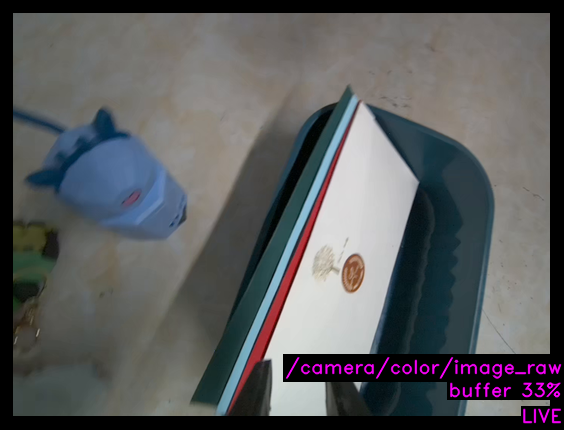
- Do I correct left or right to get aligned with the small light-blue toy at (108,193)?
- left
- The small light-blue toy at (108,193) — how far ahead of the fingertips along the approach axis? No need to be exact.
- approximately 8 centimeters
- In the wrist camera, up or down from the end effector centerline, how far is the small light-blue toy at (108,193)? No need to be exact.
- up by 4 centimeters
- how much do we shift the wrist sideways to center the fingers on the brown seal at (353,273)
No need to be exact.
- right by 4 centimeters
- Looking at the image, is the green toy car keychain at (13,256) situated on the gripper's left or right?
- left
